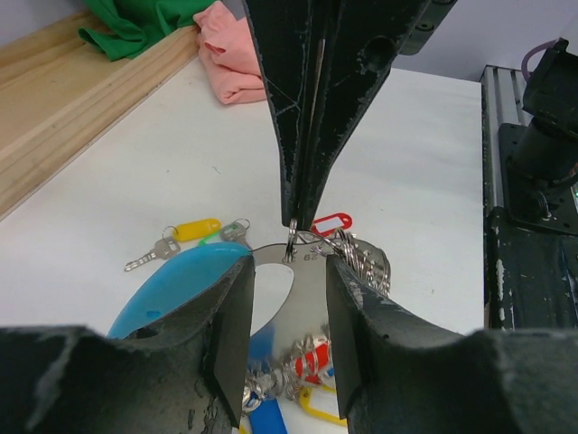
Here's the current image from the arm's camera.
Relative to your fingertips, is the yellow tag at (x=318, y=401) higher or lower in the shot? lower
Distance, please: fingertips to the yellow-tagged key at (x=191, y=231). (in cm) 23
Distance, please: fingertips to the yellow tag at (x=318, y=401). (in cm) 15
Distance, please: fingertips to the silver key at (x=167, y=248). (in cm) 23
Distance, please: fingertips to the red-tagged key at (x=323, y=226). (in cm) 22
